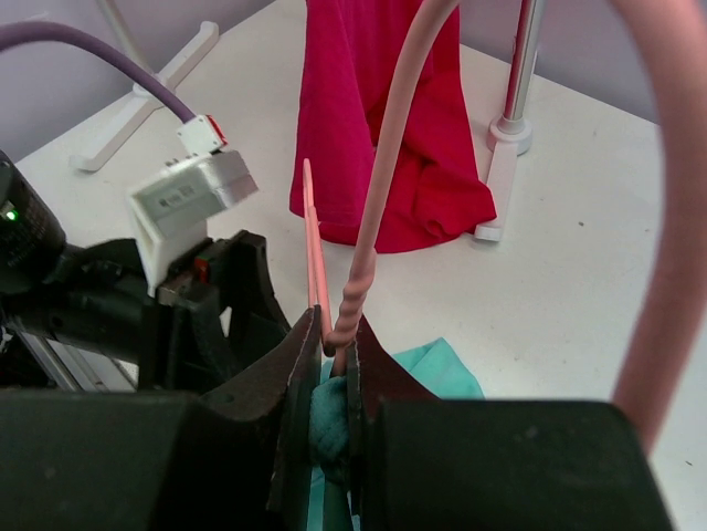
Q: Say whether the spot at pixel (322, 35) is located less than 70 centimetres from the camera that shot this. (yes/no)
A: yes
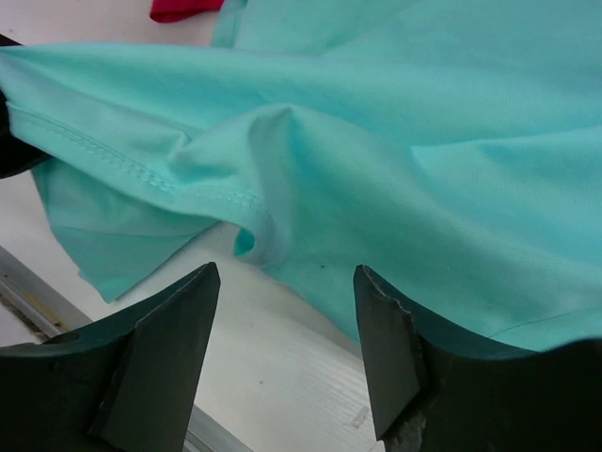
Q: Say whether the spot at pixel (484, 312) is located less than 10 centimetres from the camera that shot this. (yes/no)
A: no
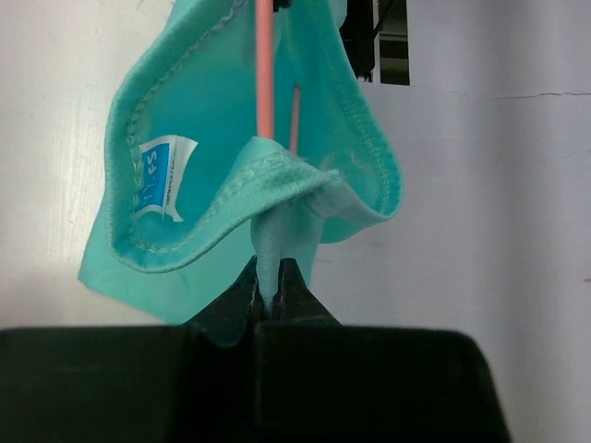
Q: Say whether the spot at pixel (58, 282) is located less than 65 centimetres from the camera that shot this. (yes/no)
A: yes
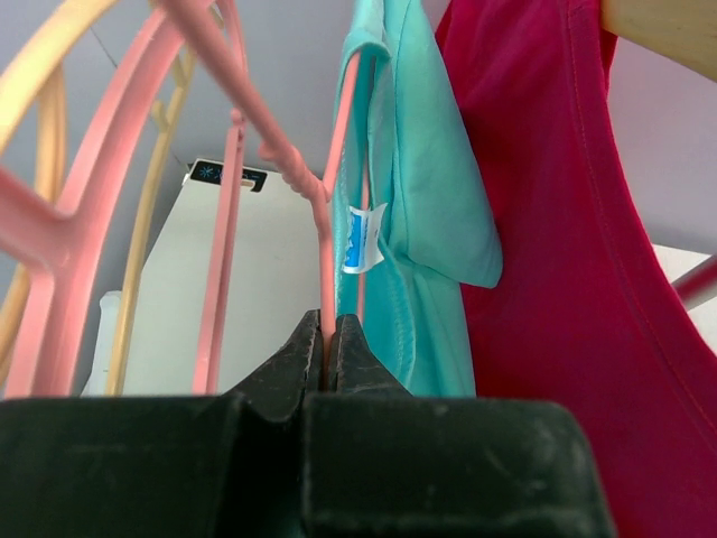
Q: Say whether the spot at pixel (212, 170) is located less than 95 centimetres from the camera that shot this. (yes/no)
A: yes
